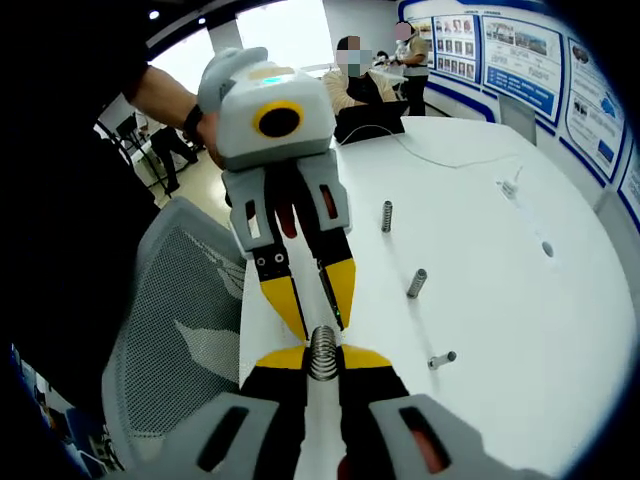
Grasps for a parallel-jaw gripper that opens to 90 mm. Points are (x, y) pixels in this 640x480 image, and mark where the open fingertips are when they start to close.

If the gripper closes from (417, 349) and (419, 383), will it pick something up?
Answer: No

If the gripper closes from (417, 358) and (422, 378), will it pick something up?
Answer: No

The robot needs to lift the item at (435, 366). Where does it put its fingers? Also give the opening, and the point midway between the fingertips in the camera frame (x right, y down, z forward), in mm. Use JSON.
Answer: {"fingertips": [[422, 368], [457, 352]], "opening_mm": 46, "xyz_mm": [128, 124, 182]}

